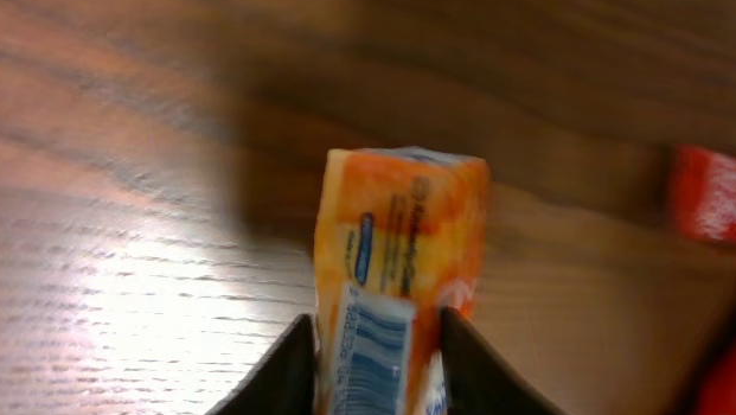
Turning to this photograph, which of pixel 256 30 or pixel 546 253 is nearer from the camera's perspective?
pixel 256 30

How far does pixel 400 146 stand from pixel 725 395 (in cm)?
18.3

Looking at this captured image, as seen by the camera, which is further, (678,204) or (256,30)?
(678,204)

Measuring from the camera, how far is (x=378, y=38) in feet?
0.362

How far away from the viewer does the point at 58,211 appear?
0.100m

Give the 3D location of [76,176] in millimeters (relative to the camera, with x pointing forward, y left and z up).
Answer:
(99, 76, 8)

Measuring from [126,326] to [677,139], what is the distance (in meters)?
0.204

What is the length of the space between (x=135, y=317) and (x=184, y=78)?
0.069 metres

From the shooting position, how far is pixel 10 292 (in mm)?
102

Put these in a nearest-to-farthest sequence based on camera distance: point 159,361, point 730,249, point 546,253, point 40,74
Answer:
point 40,74, point 159,361, point 546,253, point 730,249

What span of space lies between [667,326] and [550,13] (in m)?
0.148

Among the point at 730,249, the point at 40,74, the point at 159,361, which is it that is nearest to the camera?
the point at 40,74

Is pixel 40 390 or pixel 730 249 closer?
pixel 40 390

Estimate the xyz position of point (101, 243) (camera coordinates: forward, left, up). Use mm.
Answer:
(104, 73, -10)

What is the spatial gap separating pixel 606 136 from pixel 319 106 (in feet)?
0.344

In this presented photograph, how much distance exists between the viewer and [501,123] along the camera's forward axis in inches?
5.00

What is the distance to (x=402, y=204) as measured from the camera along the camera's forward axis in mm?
78

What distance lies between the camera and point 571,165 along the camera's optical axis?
0.453 ft

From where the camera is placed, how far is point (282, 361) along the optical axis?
0.070m

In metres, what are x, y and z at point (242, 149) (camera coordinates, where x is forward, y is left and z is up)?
(0.108, 0.035, 0.016)

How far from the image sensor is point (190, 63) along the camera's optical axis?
100 mm

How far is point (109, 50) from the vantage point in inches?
3.71

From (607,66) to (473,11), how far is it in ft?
0.181
